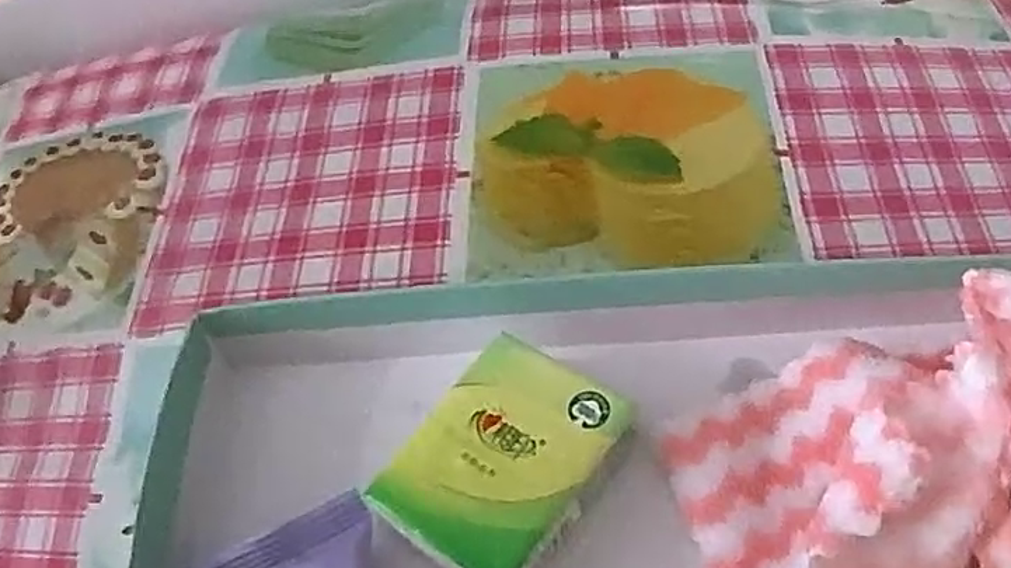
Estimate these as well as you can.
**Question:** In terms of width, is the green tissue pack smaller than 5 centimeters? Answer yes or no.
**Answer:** no

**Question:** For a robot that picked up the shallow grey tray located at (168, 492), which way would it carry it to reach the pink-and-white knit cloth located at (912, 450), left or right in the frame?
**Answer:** right

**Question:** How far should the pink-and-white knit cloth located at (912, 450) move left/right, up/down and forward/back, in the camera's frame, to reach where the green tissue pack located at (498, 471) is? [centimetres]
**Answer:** 10.3 centimeters to the left; 0.6 centimeters down; 1.4 centimeters forward

